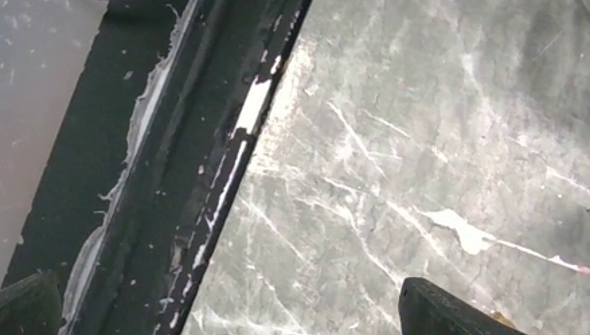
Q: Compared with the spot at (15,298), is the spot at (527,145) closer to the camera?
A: no
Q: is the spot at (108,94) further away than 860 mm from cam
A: no
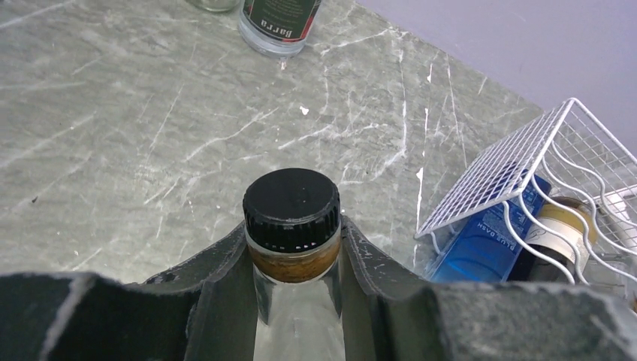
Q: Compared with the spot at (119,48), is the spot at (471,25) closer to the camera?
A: no
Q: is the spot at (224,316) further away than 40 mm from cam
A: yes
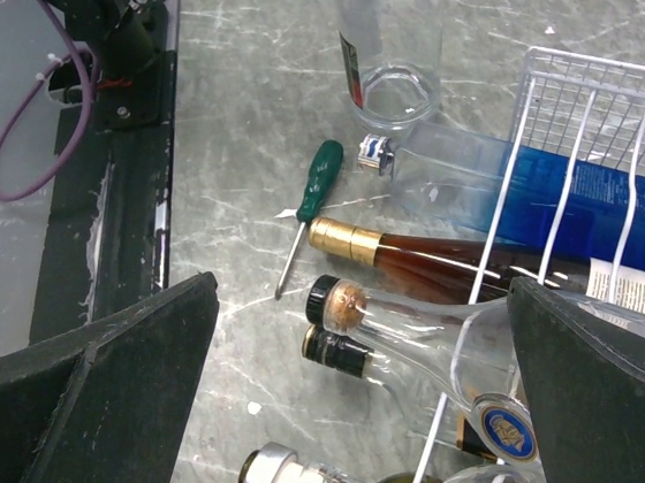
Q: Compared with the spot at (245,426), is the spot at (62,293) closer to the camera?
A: no
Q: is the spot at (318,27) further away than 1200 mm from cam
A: no
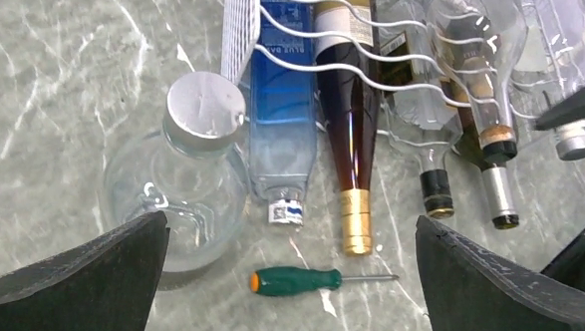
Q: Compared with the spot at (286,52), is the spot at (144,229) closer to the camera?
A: yes
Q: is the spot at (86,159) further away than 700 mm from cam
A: no
